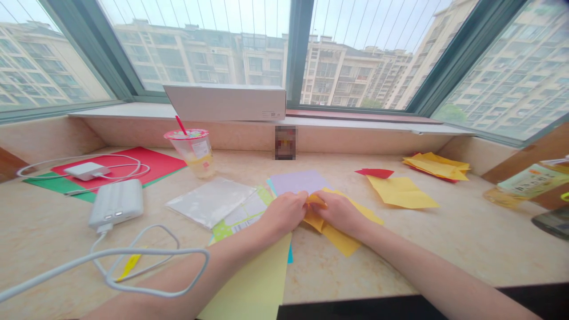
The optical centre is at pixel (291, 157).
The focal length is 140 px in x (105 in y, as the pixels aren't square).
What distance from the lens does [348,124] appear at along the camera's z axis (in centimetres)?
59.2

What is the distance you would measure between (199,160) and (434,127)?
0.947 metres

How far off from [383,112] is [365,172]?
0.543 m

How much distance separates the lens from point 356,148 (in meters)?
0.652

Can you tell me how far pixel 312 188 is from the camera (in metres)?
0.421

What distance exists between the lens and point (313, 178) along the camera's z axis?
0.464 metres

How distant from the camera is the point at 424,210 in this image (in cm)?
37.3

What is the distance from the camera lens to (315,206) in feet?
1.097

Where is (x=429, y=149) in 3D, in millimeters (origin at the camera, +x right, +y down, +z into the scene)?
(672, -51, 684)

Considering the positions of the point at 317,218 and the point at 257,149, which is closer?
the point at 317,218

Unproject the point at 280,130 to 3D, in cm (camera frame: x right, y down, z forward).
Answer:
(-4.3, -13.8, 55.1)

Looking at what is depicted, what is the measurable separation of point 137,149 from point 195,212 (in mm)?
526

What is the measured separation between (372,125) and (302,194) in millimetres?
534

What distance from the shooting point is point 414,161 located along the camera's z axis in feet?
1.979

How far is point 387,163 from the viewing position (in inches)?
23.56

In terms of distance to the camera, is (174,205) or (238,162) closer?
(174,205)

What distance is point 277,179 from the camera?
44.4 cm

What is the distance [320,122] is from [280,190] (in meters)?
0.392

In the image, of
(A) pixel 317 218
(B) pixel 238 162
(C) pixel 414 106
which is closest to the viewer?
(A) pixel 317 218

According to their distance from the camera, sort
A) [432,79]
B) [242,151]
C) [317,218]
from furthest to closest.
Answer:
[432,79] > [242,151] > [317,218]

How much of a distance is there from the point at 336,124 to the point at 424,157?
44.5 centimetres

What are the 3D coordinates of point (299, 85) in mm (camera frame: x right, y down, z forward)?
(38, -452, 667)

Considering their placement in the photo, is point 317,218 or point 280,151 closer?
point 317,218
